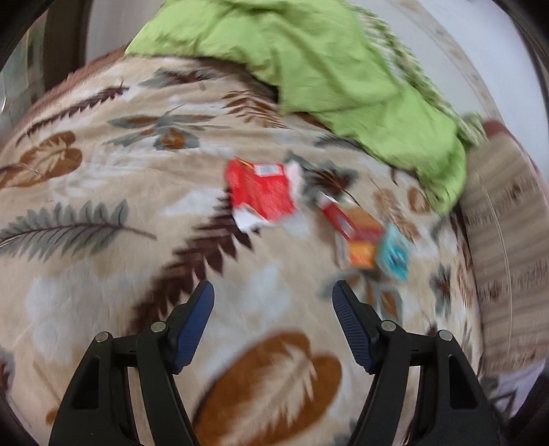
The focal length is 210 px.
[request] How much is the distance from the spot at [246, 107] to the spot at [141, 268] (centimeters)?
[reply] About 31.8 cm.
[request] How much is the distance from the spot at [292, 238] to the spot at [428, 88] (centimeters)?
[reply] About 72.3 cm.
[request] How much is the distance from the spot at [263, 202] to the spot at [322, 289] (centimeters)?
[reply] About 11.7 cm.
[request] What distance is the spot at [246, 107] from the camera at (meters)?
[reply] About 0.335 m from the camera.
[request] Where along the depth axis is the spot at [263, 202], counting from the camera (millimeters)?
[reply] Roughly 235 mm from the viewpoint.
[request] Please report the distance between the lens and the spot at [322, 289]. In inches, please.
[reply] It's about 8.8 in away.
